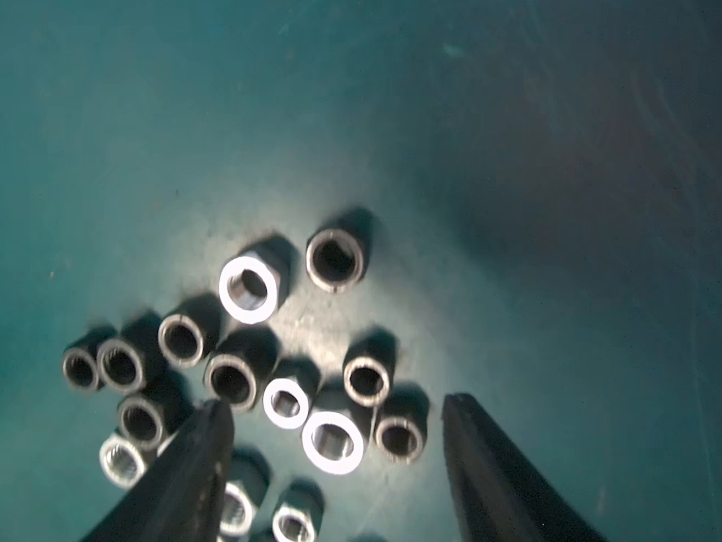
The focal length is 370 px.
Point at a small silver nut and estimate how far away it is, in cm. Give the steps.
Pixel: (298, 515)
Opposite edges: (275, 510), (318, 531)
Apparent span = √((318 − 275)² + (531 − 510)²) = 48 px
Real span ≈ 1.9 cm
Distance = focal length × real span / apparent span = 370 × 1.9 / 48 = 14.6 cm
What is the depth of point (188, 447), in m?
0.07
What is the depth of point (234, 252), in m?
0.15
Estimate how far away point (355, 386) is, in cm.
13.7
